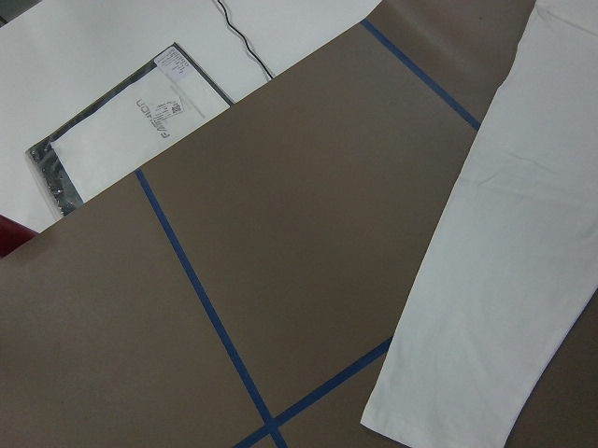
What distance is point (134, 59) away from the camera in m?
0.872

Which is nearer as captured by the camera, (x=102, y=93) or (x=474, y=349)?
(x=474, y=349)

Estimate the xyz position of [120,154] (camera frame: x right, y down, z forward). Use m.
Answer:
(-0.325, -0.131, 0.786)

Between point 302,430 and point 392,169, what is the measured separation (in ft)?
1.058

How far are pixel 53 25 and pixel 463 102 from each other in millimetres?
909

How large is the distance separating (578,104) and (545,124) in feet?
0.160

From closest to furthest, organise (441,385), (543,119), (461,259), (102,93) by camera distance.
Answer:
1. (441,385)
2. (461,259)
3. (543,119)
4. (102,93)

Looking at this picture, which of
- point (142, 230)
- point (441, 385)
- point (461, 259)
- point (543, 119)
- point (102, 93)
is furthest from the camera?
point (102, 93)

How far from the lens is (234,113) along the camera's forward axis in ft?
2.086

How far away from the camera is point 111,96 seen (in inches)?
33.25

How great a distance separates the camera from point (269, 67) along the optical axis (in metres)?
0.794

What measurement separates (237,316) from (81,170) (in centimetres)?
47.2

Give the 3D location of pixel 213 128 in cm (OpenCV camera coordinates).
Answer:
(-12.5, -14.3, 63.3)

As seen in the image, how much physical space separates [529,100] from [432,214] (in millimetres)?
196

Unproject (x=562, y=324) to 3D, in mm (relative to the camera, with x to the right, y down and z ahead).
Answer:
(269, 100, 442)

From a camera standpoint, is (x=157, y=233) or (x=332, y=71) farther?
(x=332, y=71)

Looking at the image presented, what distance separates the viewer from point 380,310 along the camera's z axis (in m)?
0.486

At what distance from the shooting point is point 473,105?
1.826 ft

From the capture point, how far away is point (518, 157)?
518mm

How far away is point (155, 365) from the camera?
51.8cm

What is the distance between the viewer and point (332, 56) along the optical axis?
636mm

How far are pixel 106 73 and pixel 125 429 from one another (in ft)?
2.252

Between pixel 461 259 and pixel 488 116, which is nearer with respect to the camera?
pixel 461 259
